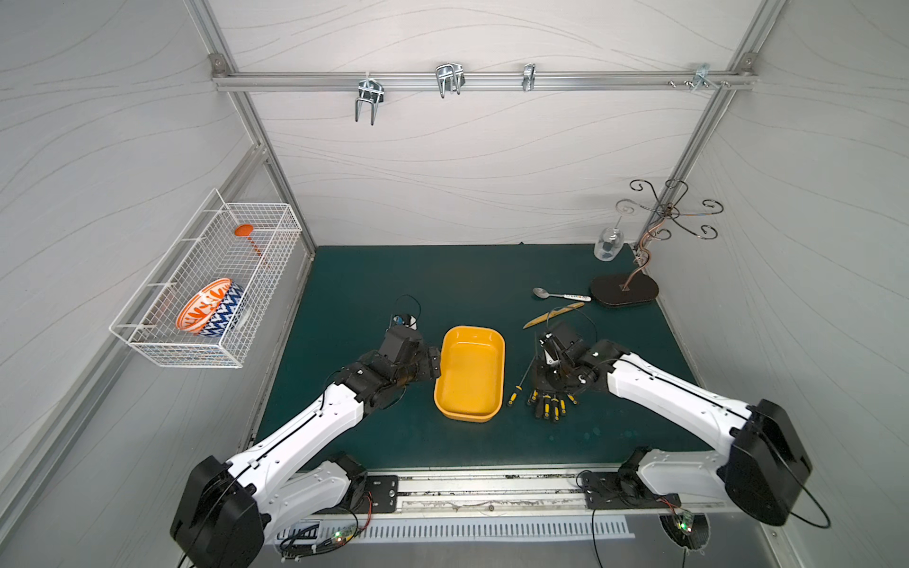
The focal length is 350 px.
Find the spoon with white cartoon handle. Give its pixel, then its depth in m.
(537, 291), 1.095 m
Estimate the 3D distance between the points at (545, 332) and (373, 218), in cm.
77.2
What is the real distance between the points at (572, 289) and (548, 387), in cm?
45.4
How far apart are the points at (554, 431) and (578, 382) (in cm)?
30.3
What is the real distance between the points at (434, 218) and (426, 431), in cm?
68.5
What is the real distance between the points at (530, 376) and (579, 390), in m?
0.23
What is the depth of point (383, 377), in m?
0.60
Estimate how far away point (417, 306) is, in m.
0.70
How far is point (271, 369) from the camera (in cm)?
99.4
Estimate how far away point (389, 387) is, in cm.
59.0
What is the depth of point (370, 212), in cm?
115.2
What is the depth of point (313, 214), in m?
1.16
